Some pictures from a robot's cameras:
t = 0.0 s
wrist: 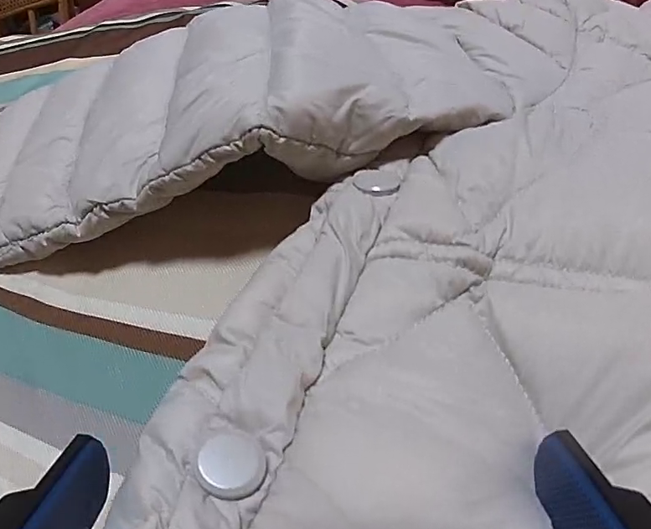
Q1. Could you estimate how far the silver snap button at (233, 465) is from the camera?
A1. 9.4 centimetres

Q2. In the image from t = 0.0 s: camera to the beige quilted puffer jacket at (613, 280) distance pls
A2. 12.2 centimetres

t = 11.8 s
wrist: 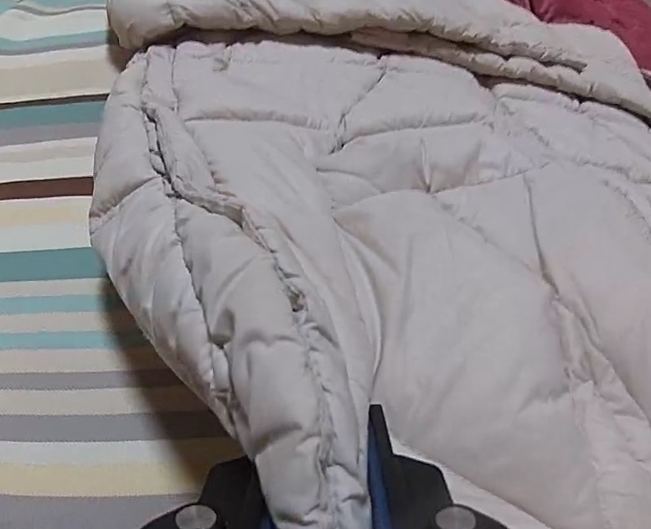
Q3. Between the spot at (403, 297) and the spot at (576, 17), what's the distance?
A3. 82.6 centimetres

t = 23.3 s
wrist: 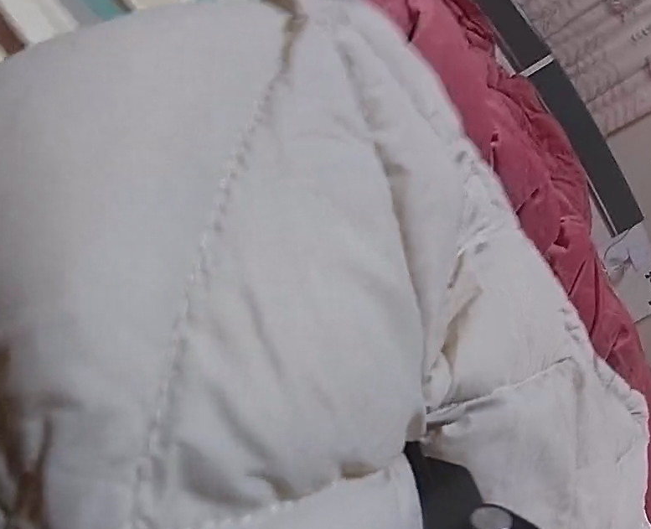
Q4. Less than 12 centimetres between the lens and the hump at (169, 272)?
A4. Yes

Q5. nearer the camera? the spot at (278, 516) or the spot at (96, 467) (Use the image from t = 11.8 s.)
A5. The spot at (278, 516)

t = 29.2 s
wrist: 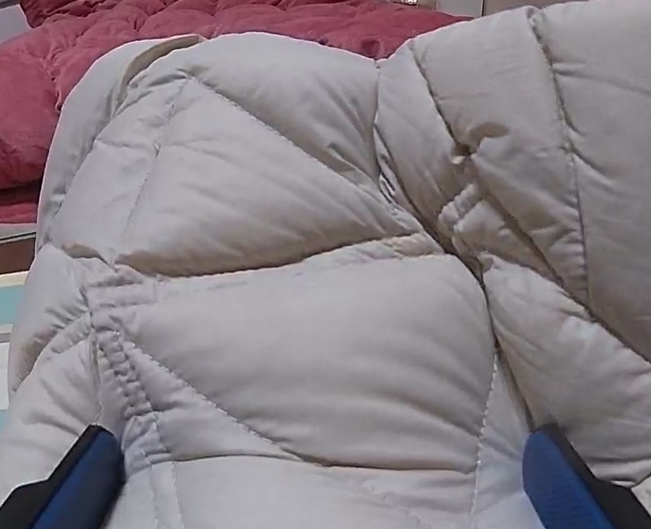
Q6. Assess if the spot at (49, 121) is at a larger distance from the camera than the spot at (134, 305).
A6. Yes

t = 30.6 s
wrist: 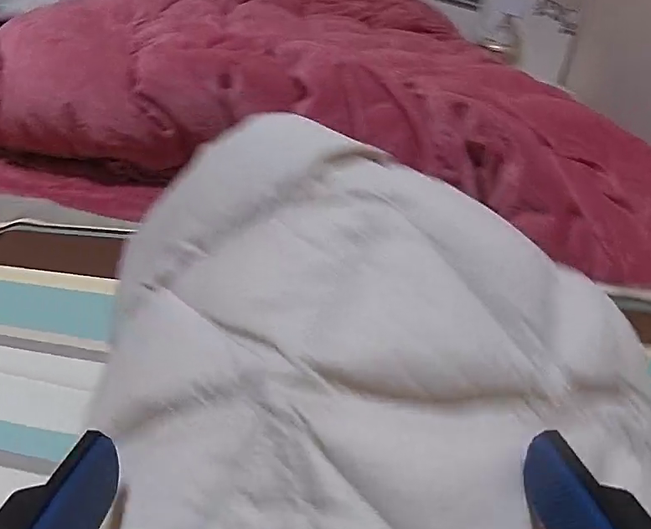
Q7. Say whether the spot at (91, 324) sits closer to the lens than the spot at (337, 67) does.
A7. Yes

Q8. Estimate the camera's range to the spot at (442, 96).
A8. 63.1 centimetres

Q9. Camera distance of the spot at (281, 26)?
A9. 127.1 centimetres

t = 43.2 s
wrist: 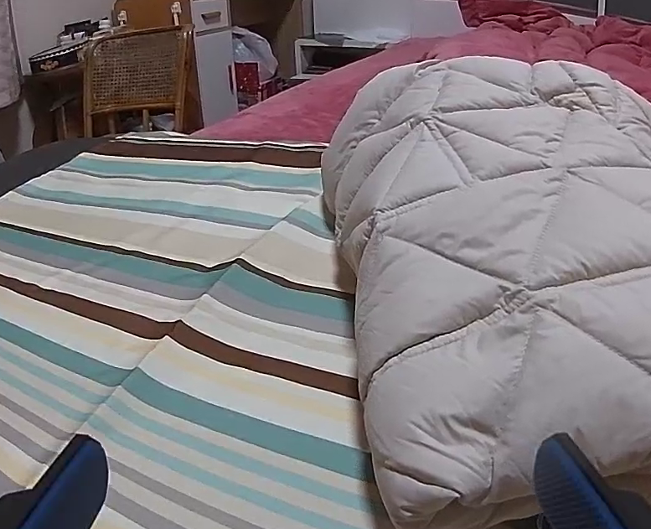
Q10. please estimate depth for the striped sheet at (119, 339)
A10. 33.1 centimetres

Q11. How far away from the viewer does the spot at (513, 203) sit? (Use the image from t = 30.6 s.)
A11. 57.3 centimetres

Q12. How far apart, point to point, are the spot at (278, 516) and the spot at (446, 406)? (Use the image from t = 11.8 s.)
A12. 5.6 centimetres

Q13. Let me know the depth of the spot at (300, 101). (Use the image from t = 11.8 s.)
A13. 25.6 centimetres

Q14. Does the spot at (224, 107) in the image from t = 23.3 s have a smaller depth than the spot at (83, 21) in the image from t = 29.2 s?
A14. Yes

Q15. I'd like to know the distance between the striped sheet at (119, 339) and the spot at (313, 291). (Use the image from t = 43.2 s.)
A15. 14.0 centimetres

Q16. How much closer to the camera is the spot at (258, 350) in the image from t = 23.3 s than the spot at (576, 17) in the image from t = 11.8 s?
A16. 66.0 centimetres

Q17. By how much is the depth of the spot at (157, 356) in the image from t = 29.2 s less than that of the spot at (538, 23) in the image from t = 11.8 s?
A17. 33.2 centimetres

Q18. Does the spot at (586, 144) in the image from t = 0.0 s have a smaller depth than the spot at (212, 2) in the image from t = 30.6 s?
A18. Yes

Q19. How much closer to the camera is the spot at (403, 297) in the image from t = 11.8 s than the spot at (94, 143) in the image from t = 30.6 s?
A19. 40.1 centimetres

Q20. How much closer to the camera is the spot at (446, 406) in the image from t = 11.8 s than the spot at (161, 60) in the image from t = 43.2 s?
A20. 133.0 centimetres

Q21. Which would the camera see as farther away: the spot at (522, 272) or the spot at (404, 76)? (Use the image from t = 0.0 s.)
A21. The spot at (404, 76)

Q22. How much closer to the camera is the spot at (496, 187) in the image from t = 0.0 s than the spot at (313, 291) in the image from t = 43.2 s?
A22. 21.0 centimetres

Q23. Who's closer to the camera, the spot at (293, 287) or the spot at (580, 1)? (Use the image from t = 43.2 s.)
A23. The spot at (293, 287)

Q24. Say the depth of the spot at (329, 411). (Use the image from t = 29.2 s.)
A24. 10.7 centimetres

